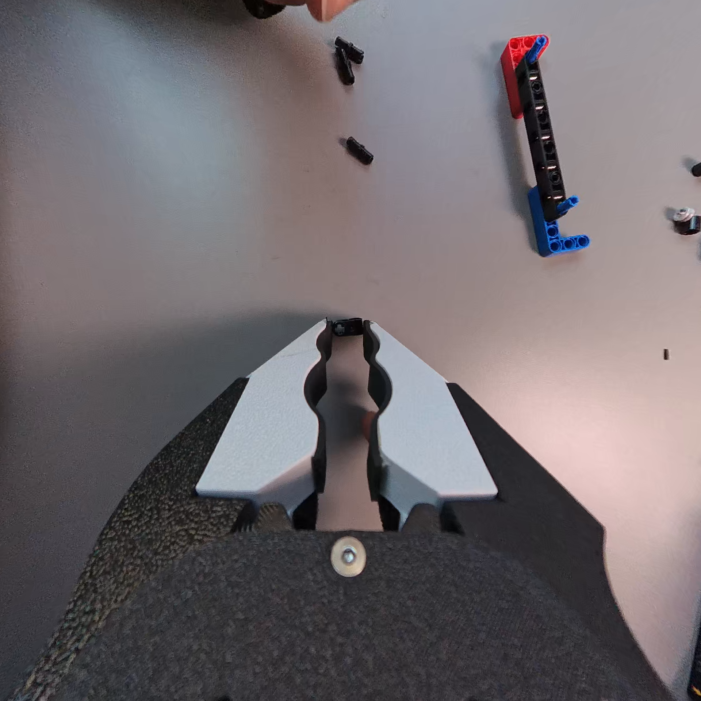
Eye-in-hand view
Depth to the spot at (670, 293), please. No need to be exact. Reply in plain English. 17 centimetres, roughly.
What's the camera's distance to the spot at (126, 351)? No need to be exact. Reply in plain English. That's 15 centimetres.
Determine whether the spot at (210, 526) is positioned farther from the camera than the spot at (104, 380). Return a boolean. False
Which one is deeper in the image, the spot at (66, 414) or the spot at (420, 422)? Reply in plain English. The spot at (66, 414), by depth.
Between the spot at (126, 351) and the spot at (104, 380), what's the distance? No need to be exact. Reply in plain English. 2 centimetres or so.
Tell me how far it is between the spot at (210, 526) and the spot at (66, 414). No need to be exact. Reply in plain English. They're about 14 centimetres apart.
Distance of the spot at (436, 203) from the lens? No need to be exact. Reply in plain English. 16 centimetres.
